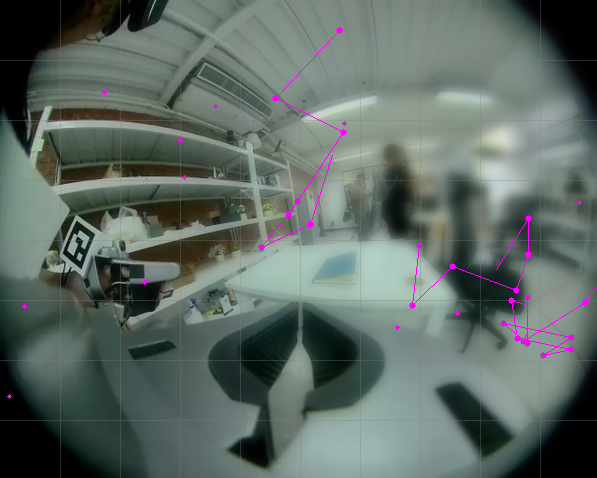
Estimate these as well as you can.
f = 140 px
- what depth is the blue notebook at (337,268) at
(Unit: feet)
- 1.6 ft
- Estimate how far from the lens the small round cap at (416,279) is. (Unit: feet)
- 1.1 ft
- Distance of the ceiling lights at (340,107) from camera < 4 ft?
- Nope
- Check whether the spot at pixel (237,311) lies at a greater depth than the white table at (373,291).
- Yep
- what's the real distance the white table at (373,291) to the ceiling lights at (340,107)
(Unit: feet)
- 8.0 ft
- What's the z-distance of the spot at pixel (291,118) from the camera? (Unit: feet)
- 7.1 ft
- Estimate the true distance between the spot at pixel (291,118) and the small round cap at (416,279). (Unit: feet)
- 9.8 ft
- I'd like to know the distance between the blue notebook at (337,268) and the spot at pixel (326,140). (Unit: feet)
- 13.2 ft
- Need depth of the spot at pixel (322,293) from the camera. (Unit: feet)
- 1.3 ft
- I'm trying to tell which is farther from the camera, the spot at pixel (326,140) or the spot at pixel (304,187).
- The spot at pixel (304,187)
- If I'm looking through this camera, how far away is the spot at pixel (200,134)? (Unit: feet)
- 4.9 ft
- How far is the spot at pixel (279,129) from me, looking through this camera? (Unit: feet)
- 7.6 ft
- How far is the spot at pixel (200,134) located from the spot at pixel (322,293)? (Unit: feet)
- 8.0 ft
